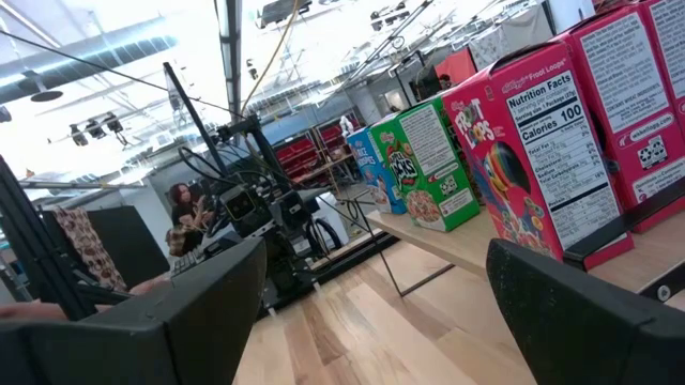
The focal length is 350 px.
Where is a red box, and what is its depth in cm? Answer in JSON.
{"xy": [517, 108], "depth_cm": 17.6}
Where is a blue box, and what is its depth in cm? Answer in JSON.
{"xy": [377, 174], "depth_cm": 46.5}
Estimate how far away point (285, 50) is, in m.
3.94
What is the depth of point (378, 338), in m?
0.49
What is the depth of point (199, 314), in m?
0.07
